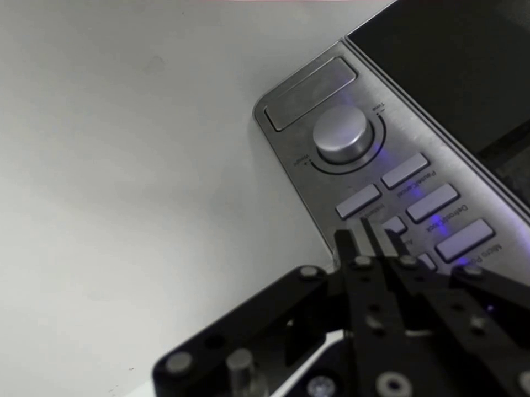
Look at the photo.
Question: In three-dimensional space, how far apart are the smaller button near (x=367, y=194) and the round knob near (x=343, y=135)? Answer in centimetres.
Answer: 3.5 cm

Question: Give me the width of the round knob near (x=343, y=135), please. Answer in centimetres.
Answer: 2.9 cm

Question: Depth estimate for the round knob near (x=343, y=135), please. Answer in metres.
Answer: 0.199 m

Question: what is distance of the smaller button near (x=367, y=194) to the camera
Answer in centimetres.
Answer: 18.7 cm

